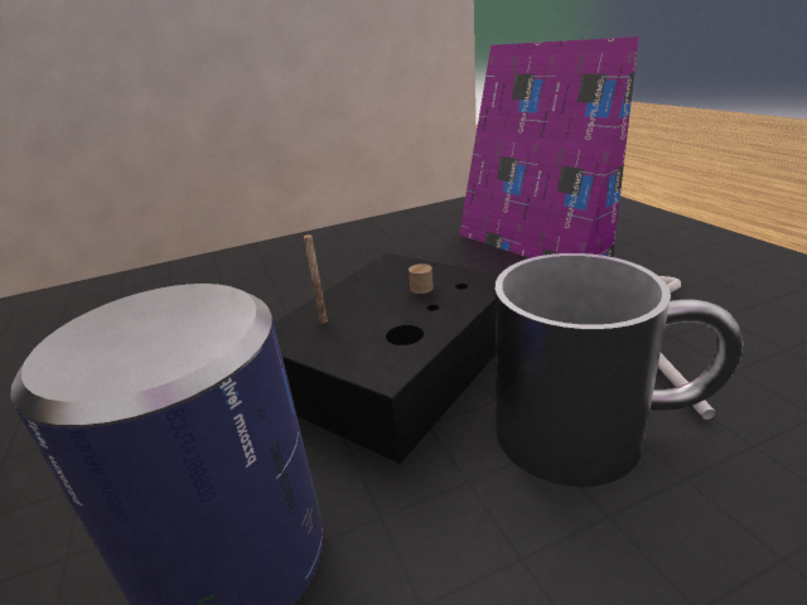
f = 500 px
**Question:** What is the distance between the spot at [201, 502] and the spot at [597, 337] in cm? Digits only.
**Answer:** 14

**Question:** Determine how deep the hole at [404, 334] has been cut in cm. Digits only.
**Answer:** 1

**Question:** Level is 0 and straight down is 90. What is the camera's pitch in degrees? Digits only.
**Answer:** 28

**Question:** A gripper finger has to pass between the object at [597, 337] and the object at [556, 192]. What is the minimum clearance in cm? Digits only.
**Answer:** 15

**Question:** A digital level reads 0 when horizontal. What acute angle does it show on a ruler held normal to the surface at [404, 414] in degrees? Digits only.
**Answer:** 0

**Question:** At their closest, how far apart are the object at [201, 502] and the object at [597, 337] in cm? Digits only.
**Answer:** 9

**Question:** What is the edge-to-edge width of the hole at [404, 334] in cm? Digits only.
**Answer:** 2

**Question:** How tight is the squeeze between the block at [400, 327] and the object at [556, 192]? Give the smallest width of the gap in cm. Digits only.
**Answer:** 10

